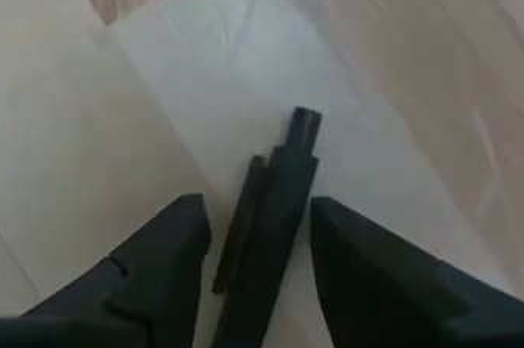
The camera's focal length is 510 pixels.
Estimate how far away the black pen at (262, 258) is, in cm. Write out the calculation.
True size ≈ 1.2 cm
Edge pixels: (225, 247), (285, 266)
Size in pixels = √((285 − 225)² + (266 − 247)²) = 63 px
Depth = focal length × true size ÷ size in pixels = 510 × 1.2 ÷ 63 = 9.7 cm
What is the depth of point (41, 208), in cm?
9.8
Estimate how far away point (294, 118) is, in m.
0.101
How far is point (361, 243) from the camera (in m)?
0.081
